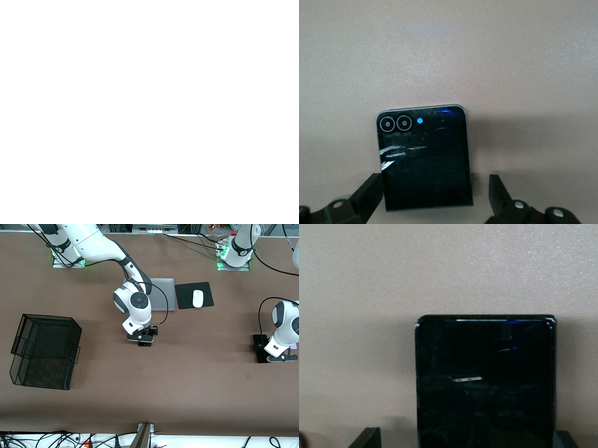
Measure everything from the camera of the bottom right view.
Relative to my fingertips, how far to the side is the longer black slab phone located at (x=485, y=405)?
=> 0.011 metres to the right.
